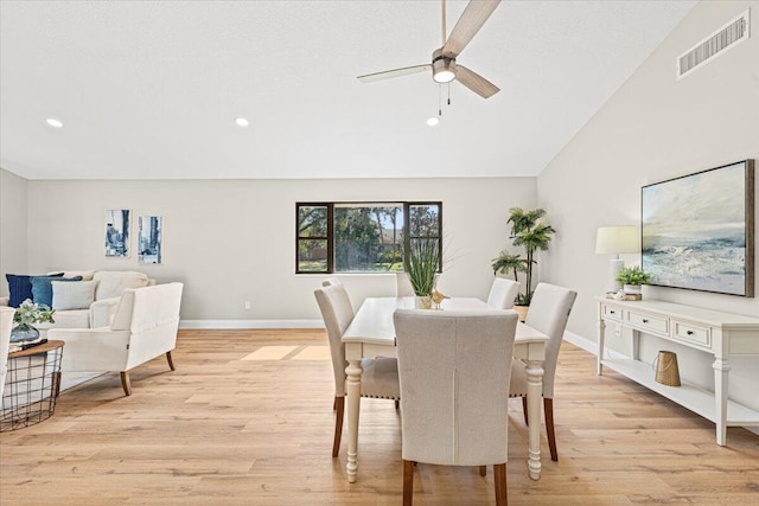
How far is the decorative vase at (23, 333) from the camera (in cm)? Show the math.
Edge pixels: (10, 333), (39, 333)
Physical span ≈ 20.5 cm
Span in the image = 39 − 10 = 29 px
Focal length ≈ 370 px
Depth = focal length × physical span ÷ span in the image = 370 × 20.5 ÷ 29 = 261.6 cm
